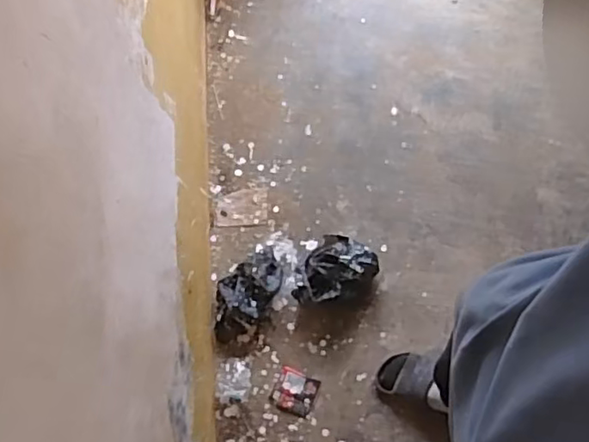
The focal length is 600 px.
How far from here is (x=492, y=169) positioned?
4.814 ft

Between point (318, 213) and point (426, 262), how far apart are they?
0.28 m

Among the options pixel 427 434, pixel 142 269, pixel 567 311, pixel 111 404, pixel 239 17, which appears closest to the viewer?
pixel 567 311

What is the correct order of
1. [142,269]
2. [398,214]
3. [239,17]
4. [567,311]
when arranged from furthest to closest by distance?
[239,17] > [398,214] > [142,269] > [567,311]

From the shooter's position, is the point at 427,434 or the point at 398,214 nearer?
the point at 427,434

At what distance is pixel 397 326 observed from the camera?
4.465ft

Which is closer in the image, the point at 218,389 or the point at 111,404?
the point at 111,404

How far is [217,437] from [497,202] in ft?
2.75

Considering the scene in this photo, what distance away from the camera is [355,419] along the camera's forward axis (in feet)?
4.29

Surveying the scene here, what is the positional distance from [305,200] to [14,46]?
939mm

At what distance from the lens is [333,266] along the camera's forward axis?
1335mm

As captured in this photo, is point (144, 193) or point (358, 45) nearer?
point (144, 193)

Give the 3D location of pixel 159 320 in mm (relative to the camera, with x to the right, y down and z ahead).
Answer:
(-219, 162, 986)

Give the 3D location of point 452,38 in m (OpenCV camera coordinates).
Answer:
(0.425, -0.491, 1.605)

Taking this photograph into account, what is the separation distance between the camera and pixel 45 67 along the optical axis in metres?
0.64

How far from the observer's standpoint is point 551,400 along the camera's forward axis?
0.38m

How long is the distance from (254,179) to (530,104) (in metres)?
0.72

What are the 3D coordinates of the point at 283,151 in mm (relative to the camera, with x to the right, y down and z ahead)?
(-28, -172, 1499)

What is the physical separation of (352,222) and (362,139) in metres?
0.22

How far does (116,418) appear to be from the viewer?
29.35 inches

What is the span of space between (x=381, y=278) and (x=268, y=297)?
27.0cm

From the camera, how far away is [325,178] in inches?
58.23

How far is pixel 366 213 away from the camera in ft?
4.74
